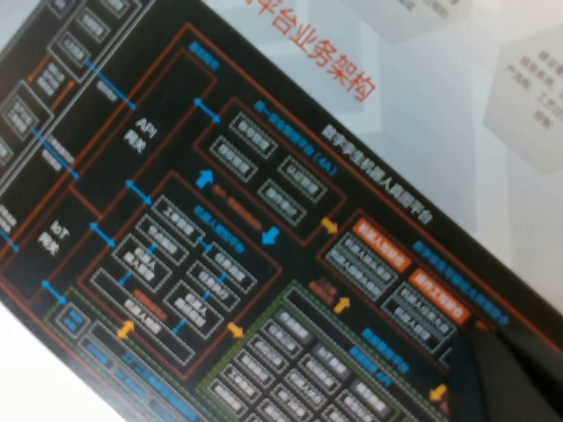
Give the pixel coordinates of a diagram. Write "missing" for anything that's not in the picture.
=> (221, 247)
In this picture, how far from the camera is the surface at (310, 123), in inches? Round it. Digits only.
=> 5
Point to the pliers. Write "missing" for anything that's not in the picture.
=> missing
